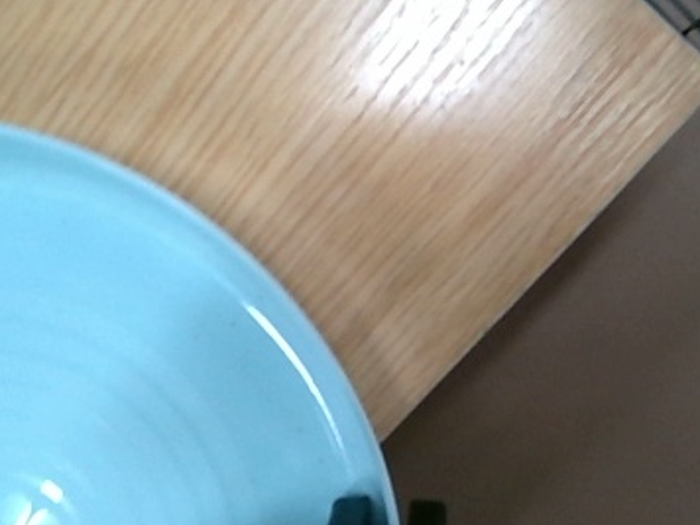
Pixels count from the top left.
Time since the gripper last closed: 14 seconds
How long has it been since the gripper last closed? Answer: 14 seconds
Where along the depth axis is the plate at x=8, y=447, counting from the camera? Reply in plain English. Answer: 166 mm, roughly.
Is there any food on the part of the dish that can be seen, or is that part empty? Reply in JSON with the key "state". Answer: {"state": "empty"}
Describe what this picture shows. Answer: A shiny light blue plate is partly in view beside the corner of a light wooden surface, with a plain brown area beyond the wood's edge and two dark gripper tips at the bottom.
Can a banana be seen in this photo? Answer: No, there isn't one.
